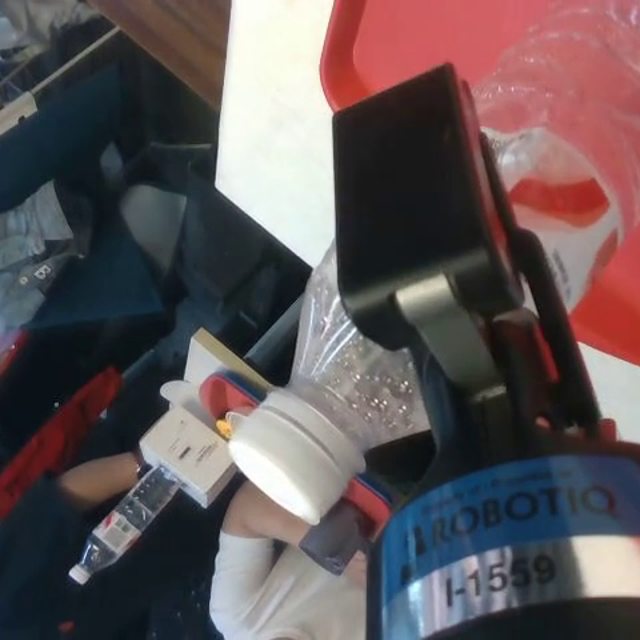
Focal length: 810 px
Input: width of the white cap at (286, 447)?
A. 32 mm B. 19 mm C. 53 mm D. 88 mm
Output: A
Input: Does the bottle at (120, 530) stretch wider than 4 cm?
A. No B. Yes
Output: B
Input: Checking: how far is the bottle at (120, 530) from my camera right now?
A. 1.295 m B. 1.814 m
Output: A
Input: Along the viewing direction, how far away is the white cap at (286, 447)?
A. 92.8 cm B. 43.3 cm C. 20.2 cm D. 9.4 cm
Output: C
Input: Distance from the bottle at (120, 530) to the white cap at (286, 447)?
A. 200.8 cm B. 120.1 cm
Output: B
